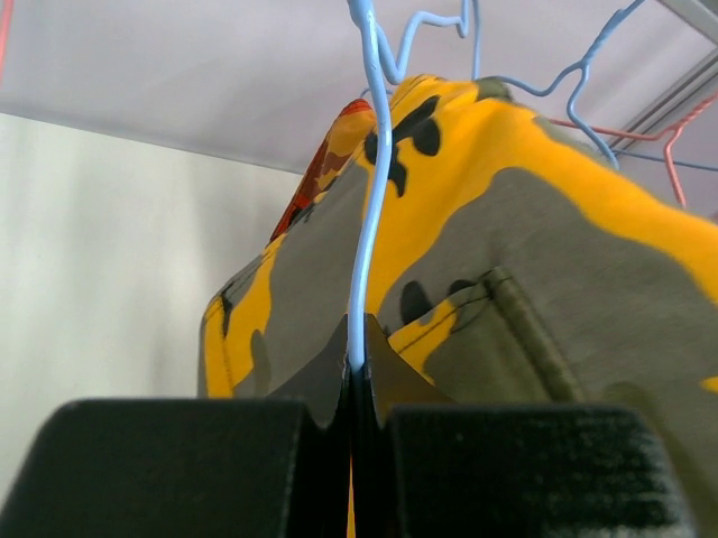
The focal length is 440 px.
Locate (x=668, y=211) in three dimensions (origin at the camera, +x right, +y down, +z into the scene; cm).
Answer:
(9.6, -1.9, 13.6)

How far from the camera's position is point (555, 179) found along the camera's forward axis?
158 millimetres

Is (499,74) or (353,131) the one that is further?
(499,74)

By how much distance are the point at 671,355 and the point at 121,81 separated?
2.084ft

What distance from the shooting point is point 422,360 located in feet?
0.517

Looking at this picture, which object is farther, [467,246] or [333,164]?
[333,164]

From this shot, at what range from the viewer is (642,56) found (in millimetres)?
692

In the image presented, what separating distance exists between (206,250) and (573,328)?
51.7 centimetres

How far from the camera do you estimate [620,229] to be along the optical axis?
0.137m

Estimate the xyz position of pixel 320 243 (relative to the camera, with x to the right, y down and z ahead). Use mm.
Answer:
(-22, -15, 230)

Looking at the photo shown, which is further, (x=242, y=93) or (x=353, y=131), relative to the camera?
(x=242, y=93)

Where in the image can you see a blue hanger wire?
[370, 224]

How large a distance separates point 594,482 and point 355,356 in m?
0.077

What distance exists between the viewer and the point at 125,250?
0.518 metres

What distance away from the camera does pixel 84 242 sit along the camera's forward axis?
50.0 cm

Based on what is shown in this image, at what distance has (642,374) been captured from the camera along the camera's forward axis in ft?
0.387

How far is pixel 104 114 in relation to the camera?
0.580 metres

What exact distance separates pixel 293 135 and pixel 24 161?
0.348 metres
